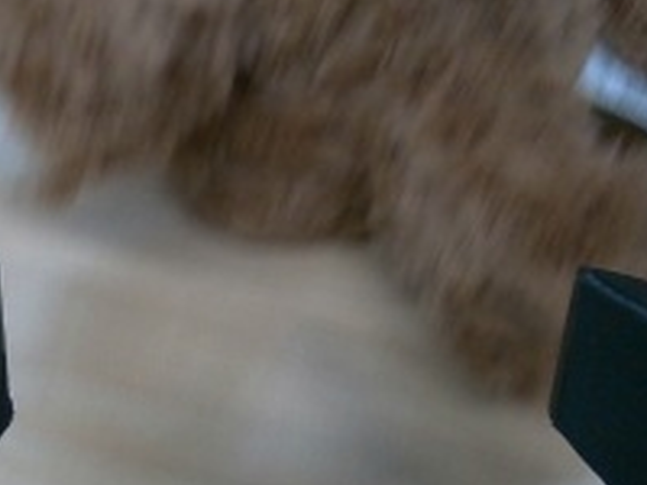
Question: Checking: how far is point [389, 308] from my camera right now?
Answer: About 21.8 cm.

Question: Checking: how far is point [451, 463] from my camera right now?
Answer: About 19.1 cm.

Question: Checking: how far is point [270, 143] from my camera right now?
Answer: About 21.8 cm.

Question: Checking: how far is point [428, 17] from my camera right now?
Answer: About 20.4 cm.

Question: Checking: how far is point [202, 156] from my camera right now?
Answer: About 22.2 cm.

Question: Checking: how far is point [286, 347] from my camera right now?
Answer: About 20.9 cm.

